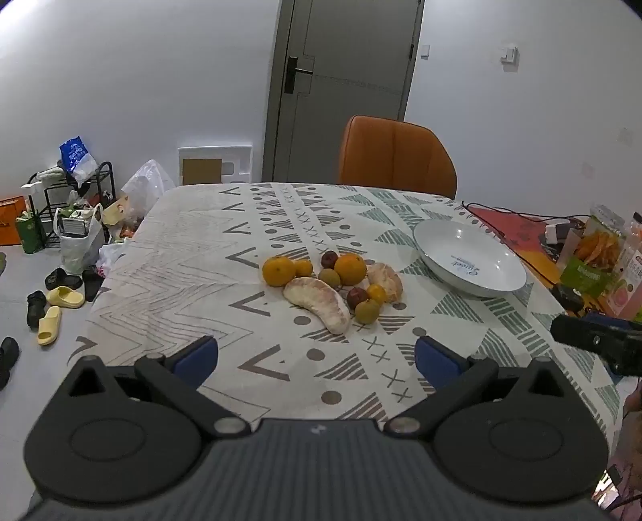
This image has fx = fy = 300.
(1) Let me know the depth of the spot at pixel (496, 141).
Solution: 106.0 cm
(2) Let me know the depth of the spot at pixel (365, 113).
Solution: 170.2 cm
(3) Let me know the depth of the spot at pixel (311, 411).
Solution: 22.5 cm
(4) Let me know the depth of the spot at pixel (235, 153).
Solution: 165.3 cm
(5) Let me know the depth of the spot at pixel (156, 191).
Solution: 144.3 cm
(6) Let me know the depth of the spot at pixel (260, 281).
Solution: 35.7 cm
